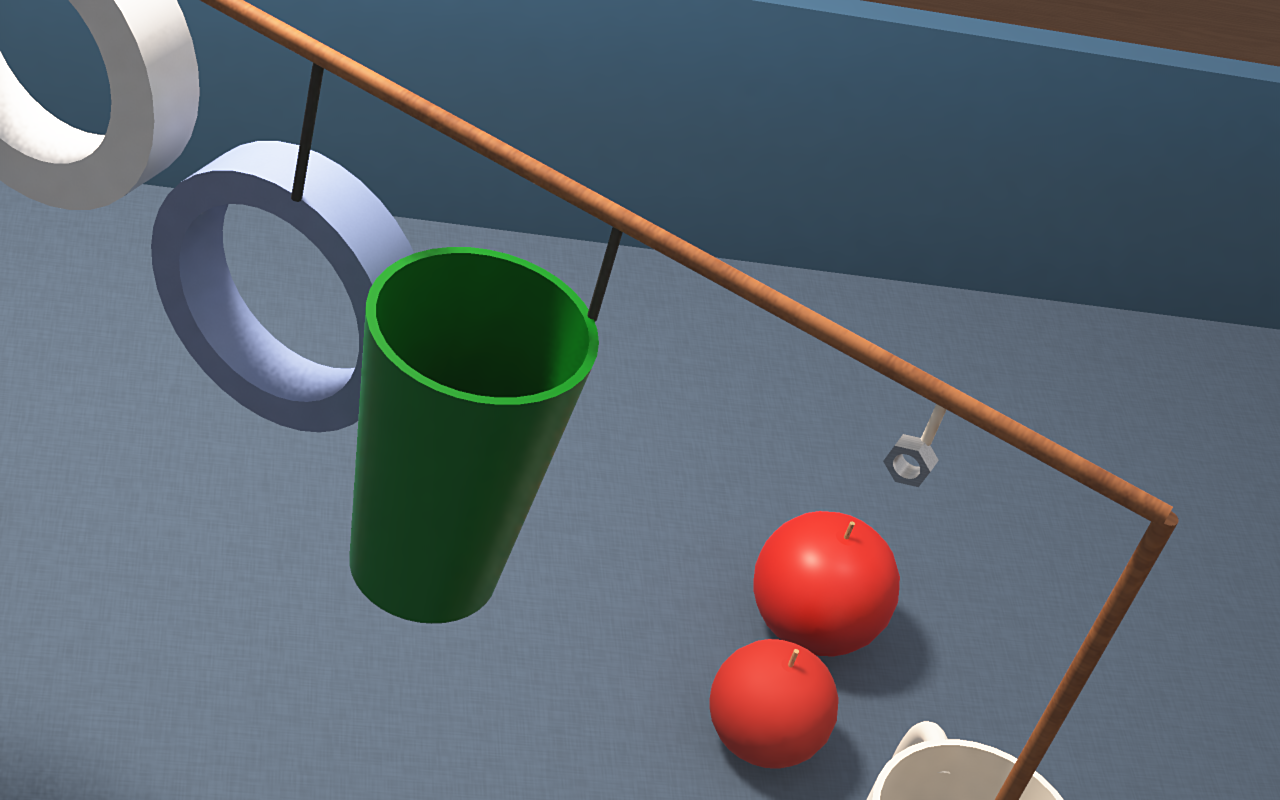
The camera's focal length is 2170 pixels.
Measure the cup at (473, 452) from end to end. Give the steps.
Real size ≈ 12.3 cm
Opposite edges: (462, 618), (487, 249)
Apparent size = √((487 − 462)² + (618 − 249)²) = 370 px
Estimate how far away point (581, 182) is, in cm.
141.4
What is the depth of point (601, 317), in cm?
124.2
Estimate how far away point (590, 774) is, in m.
0.998
